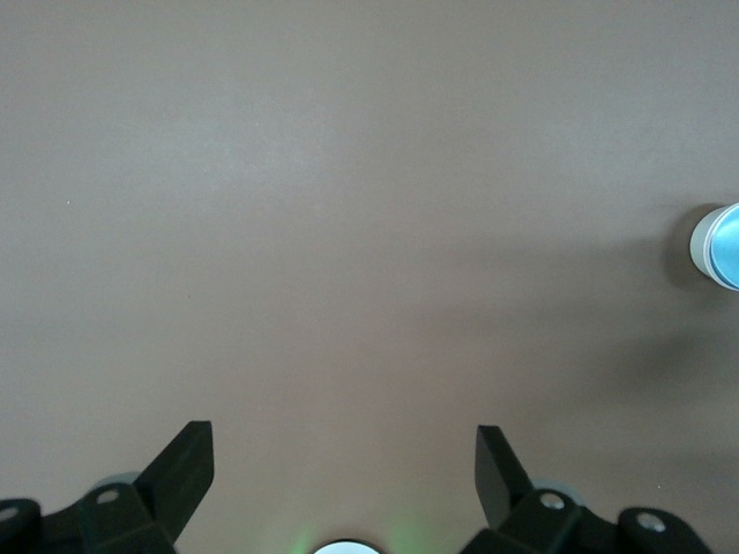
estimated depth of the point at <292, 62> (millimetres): 577
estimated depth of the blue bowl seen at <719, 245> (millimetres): 552
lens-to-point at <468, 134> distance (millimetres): 590
